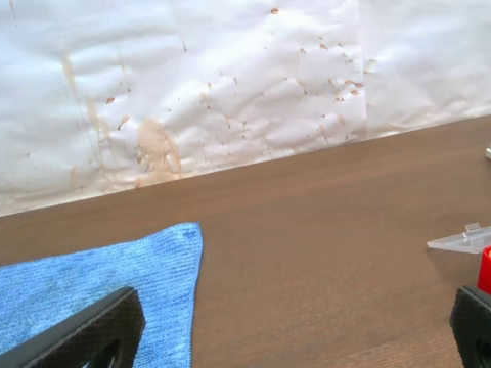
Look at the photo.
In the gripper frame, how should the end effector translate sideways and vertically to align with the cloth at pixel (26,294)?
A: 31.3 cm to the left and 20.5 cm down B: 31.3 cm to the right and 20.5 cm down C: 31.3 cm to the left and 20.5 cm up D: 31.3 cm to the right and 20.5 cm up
A
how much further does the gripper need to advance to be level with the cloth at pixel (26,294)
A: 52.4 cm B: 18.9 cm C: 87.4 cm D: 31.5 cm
B
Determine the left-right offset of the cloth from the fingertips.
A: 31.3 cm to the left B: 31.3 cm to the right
A
